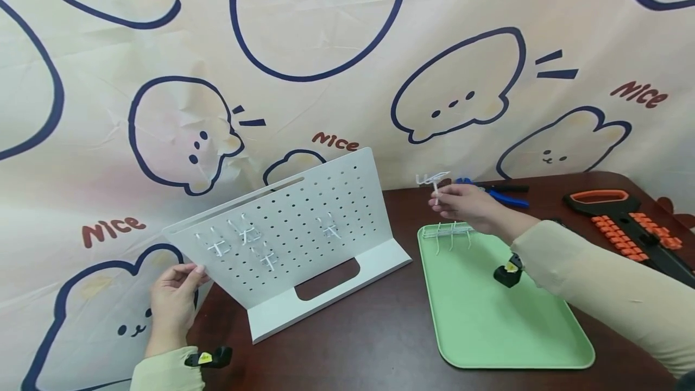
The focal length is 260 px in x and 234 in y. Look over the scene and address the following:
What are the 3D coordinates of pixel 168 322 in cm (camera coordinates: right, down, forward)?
(-27.2, 20.7, 38.0)

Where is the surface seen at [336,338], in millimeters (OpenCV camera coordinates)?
(-32, 284, 464)

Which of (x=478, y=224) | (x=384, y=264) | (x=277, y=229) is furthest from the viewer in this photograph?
(x=384, y=264)

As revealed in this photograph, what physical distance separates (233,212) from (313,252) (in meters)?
0.19

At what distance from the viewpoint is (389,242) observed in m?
0.60

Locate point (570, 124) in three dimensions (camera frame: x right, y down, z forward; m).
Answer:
(0.469, -0.172, 0.563)

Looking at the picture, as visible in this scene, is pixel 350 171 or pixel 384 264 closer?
pixel 350 171

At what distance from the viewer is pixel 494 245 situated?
0.54m

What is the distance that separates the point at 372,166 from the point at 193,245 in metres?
0.33

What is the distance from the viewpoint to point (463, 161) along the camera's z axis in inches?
26.46

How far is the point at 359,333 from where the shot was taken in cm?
46.5

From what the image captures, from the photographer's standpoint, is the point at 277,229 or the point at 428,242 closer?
the point at 277,229

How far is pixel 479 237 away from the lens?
1.840 ft

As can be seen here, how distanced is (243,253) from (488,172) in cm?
61.7

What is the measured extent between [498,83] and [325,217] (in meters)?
0.46

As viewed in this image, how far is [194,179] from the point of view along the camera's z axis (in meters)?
0.55

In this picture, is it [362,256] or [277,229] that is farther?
[362,256]

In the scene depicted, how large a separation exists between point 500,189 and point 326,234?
1.513 ft

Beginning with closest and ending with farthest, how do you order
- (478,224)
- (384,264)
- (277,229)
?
1. (478,224)
2. (277,229)
3. (384,264)

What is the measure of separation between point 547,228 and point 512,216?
48 millimetres

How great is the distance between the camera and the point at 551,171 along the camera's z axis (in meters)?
0.67

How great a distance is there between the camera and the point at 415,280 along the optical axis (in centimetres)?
53.2

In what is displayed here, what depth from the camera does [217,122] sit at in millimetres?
581
